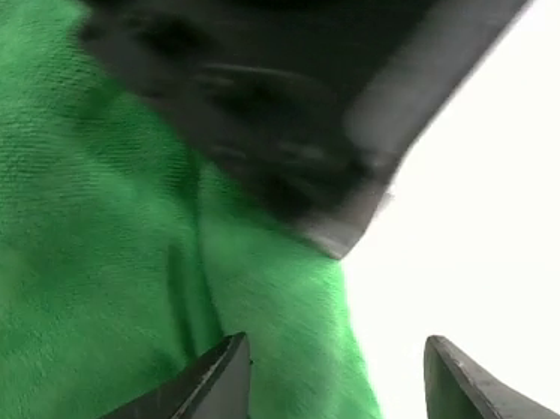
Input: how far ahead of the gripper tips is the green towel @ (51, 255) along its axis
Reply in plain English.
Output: I'd say 2.1 cm.
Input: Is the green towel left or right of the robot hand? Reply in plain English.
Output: Left, as far as I can tell.
